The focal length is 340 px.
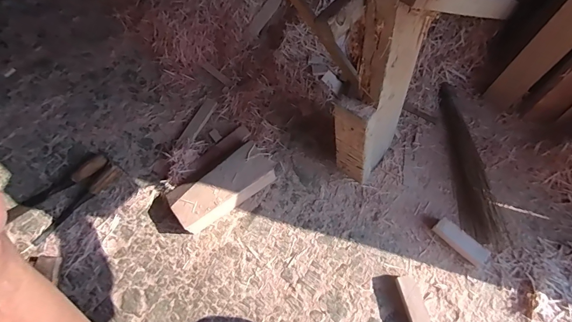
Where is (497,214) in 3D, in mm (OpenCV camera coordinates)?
(486, 122, 767)

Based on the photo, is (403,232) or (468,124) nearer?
(403,232)

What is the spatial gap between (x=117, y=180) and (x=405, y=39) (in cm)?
75.6

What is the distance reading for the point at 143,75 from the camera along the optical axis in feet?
3.42

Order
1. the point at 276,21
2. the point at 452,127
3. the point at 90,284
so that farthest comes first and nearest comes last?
the point at 276,21, the point at 452,127, the point at 90,284

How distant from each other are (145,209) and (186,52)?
0.48 m

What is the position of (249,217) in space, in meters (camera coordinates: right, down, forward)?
(-0.089, 0.138, 0.824)

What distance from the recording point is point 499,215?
0.77 meters

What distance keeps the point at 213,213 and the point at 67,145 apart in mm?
468

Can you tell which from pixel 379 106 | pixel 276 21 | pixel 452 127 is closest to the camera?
pixel 379 106

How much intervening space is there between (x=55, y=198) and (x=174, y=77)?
0.45 m

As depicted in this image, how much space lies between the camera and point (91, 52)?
1085mm

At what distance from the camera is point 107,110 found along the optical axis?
0.99m

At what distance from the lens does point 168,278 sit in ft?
2.51

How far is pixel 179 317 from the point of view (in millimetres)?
724

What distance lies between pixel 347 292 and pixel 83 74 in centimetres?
98.9

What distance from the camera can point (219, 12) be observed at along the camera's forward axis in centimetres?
100.0

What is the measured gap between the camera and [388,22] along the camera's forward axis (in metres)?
0.45

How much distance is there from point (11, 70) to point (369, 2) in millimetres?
1130

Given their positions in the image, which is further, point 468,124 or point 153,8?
point 153,8

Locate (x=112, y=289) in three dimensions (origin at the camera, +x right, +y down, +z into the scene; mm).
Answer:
(-383, 284, 754)

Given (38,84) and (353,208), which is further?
(38,84)

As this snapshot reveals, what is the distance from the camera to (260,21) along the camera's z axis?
1.01 metres
